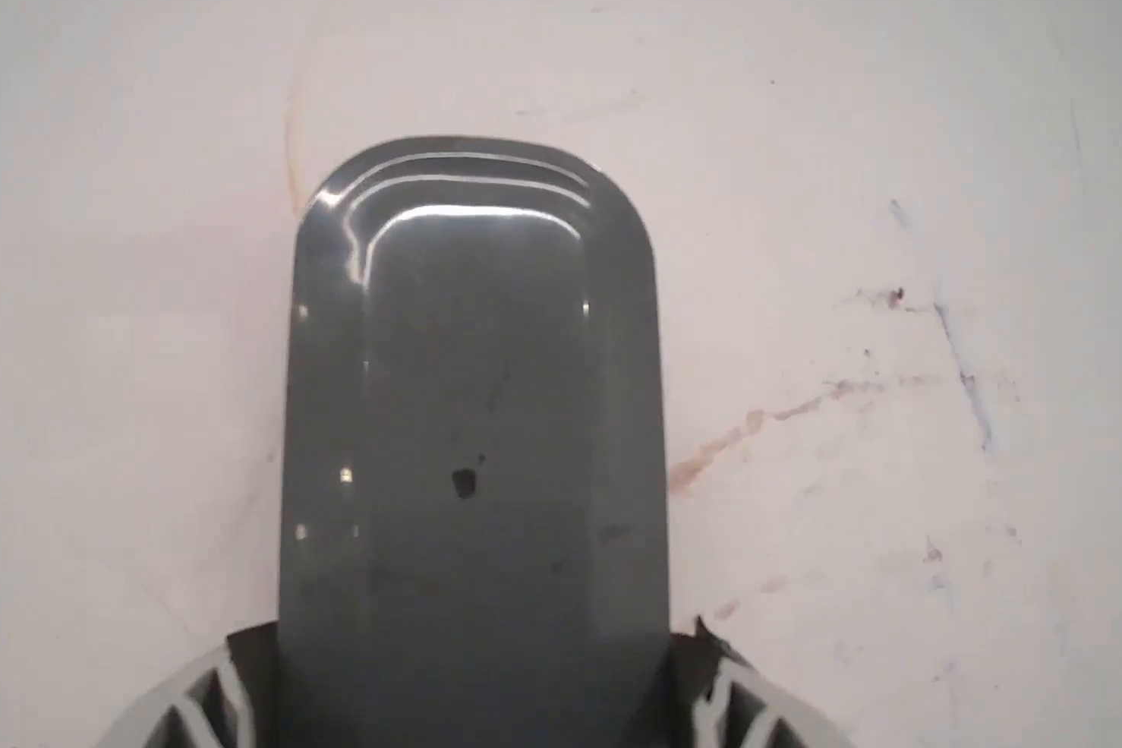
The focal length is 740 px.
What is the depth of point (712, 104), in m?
0.165
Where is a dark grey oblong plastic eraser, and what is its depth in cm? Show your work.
Position in the image: (477, 517)
Endpoints: (282, 542), (667, 546)
Apparent span = sqrt((667 - 282)^2 + (546 - 542)^2) = 385 px
Actual span: about 5.8 cm
Depth = focal length * actual span / apparent span = 740 * 5.8 / 385 = 11.1 cm
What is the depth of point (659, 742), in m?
0.110
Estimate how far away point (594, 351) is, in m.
0.113
